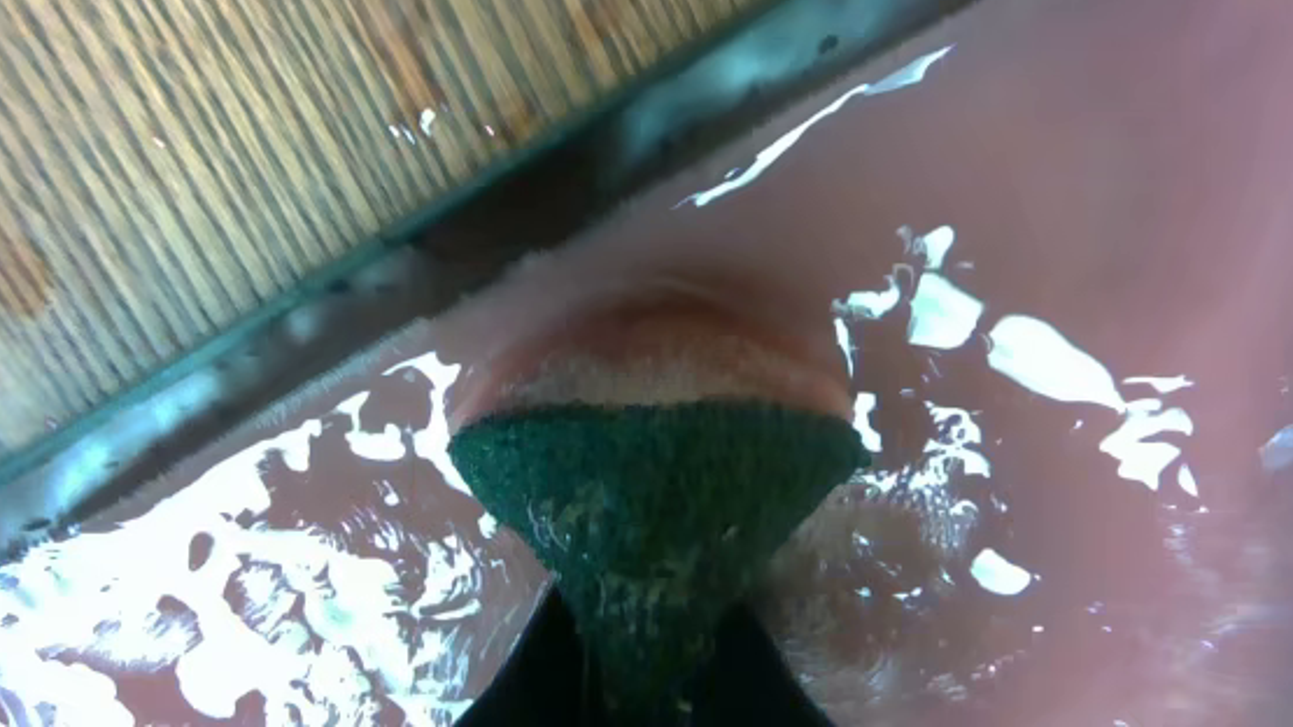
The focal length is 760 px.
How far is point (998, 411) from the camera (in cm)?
9.3
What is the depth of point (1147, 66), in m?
0.08
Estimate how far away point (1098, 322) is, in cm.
9.0
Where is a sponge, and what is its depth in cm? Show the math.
Pixel: (653, 497)
Edges: (557, 582), (819, 415)
Span in the image = √((819 − 557)² + (582 − 415)²) = 311 px
Physical span ≈ 3.3 cm
Depth = focal length × physical span ÷ span in the image = 760 × 3.3 ÷ 311 = 8.1 cm
